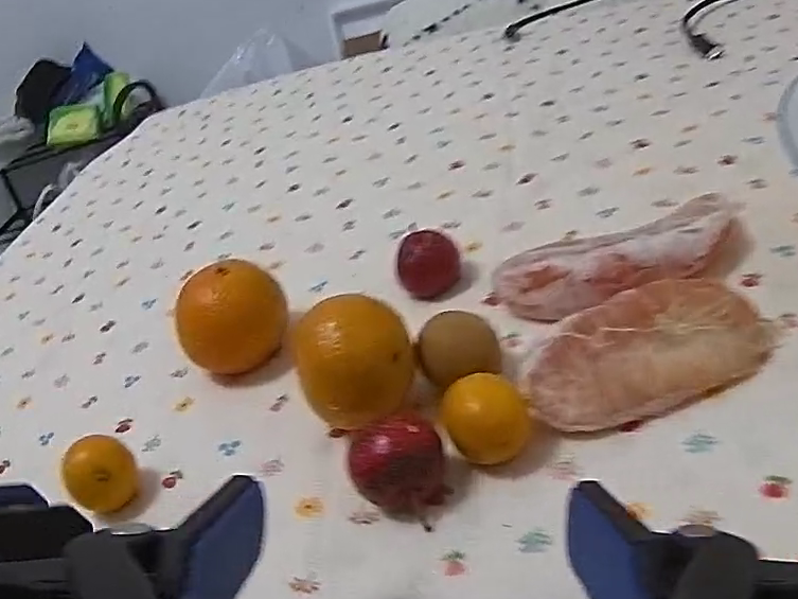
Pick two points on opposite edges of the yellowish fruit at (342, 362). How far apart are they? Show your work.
Real span ≈ 3.4 cm
Opposite edges: (299, 378), (409, 339)
Span in pixels = √((409 - 299)² + (378 - 339)²) = 117 px
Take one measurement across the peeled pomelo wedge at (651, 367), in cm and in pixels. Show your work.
Real span ≈ 3.6 cm
Opposite edges: (620, 294), (670, 410)
Span in pixels = √((670 - 620)² + (410 - 294)²) = 126 px
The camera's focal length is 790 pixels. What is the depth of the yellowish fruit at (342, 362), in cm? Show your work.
Depth = focal length × real span / span in pixels = 790 × 3.4 / 117 = 23.0 cm
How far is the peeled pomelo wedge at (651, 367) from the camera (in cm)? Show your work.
Depth = focal length × real span / span in pixels = 790 × 3.6 / 126 = 22.6 cm
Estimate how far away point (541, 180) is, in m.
0.34
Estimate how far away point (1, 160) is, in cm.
190.2
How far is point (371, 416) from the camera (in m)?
0.23
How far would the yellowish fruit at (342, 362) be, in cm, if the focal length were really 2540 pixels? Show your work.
Depth = focal length × real span / span in pixels = 2540 × 3.4 / 117 = 73.8 cm
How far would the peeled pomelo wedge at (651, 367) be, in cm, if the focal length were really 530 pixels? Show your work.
Depth = focal length × real span / span in pixels = 530 × 3.6 / 126 = 15.1 cm
